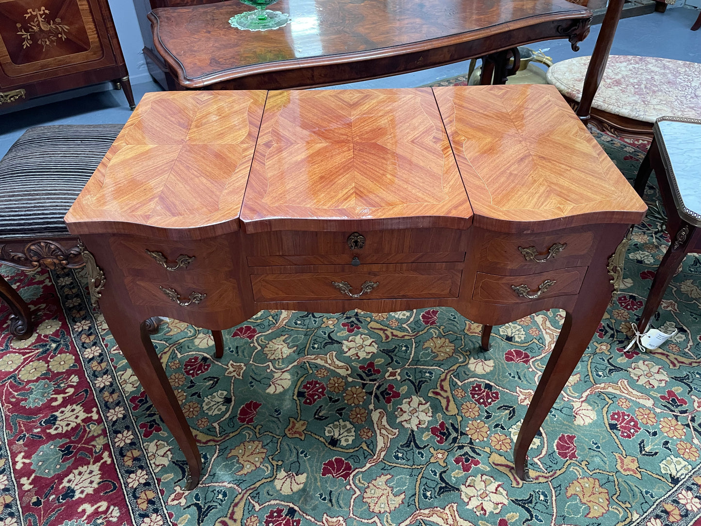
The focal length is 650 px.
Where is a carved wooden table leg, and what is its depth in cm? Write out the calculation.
Position in the image: (568, 347)
Edges: (516, 473), (621, 225)
Apparent span = √((621 - 516)² + (473 - 225)²) = 269 px
Real span ≈ 49.1 cm
Depth = focal length × real span / apparent span = 650 × 49.1 / 269 = 118.6 cm
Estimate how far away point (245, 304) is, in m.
1.11
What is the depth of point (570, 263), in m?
1.07
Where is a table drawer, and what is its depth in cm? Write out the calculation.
Position in the image: (361, 239)
Edges: (250, 243), (462, 241)
Apparent span = √((462 - 250)² + (243 - 241)²) = 212 px
Real span ≈ 33.5 cm
Depth = focal length × real span / apparent span = 650 × 33.5 / 212 = 102.7 cm
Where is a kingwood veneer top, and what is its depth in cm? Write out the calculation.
Position in the image: (351, 165)
Edges: (90, 178), (608, 161)
Apparent span = √((608 - 90)² + (178 - 161)²) = 518 px
Real span ≈ 87.3 cm
Depth = focal length × real span / apparent span = 650 × 87.3 / 518 = 109.5 cm
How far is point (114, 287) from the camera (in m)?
1.07
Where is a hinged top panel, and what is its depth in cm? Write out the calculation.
Position in the image: (352, 163)
Edges: (253, 163), (455, 165)
Apparent span = √((455 - 253)² + (165 - 163)²) = 202 px
Real span ≈ 34.0 cm
Depth = focal length × real span / apparent span = 650 × 34.0 / 202 = 109.4 cm
